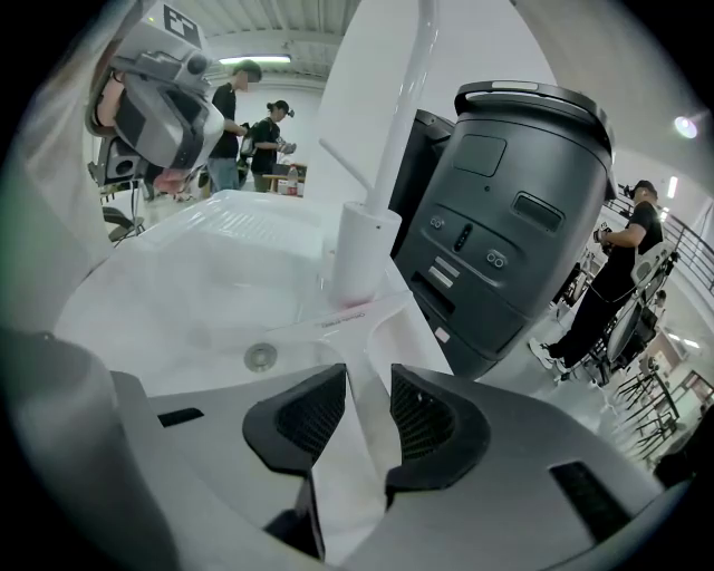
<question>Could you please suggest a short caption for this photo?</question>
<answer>Gripper working at a white sink</answer>
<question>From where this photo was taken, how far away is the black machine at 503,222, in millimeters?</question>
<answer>~339 millimetres</answer>
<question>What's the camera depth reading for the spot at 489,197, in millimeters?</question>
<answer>~359 millimetres</answer>
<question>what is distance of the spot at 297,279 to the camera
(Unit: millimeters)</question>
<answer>~359 millimetres</answer>
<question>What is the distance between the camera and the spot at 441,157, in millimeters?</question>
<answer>~495 millimetres</answer>
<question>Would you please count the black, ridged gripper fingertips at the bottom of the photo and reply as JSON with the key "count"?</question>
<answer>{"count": 2}</answer>
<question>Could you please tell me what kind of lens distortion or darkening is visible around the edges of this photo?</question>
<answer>Fisheye distortion with dark corners</answer>
